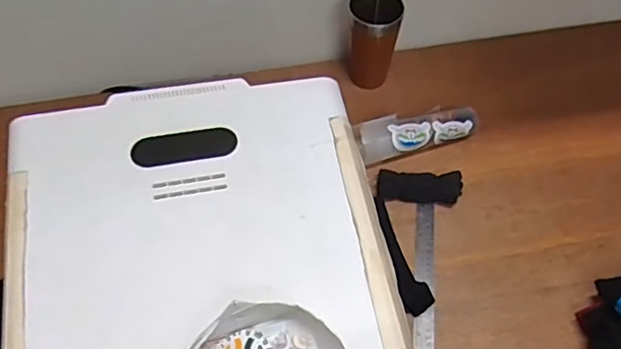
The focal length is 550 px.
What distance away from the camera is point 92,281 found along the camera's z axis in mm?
571

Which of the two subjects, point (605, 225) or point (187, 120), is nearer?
point (187, 120)

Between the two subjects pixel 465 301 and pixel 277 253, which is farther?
pixel 465 301

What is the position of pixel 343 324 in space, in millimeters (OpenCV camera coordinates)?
(34, 155, 550)

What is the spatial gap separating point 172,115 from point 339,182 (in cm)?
22.3

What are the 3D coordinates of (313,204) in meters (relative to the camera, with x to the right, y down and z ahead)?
(0.004, 0.035, 0.627)

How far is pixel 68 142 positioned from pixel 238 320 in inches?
12.00

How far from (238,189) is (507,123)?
0.532 metres

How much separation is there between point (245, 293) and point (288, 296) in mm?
45

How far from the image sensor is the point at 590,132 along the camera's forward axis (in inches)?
35.73

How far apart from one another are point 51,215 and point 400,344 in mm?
401

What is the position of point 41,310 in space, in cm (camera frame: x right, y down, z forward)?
(-26.9, 13.8, 55.5)

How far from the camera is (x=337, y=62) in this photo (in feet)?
3.165

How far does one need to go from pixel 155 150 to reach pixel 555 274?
571 mm

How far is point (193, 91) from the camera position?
2.349ft

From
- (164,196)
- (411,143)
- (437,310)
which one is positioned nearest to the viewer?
(164,196)

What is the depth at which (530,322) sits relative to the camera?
72.2cm

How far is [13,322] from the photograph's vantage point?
1.828ft

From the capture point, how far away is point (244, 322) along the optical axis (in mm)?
530

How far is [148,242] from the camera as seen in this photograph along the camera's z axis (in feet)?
1.971

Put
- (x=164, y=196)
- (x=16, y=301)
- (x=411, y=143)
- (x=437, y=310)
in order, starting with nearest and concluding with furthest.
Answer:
1. (x=16, y=301)
2. (x=164, y=196)
3. (x=437, y=310)
4. (x=411, y=143)

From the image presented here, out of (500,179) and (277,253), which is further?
(500,179)

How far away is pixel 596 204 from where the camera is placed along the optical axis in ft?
2.666
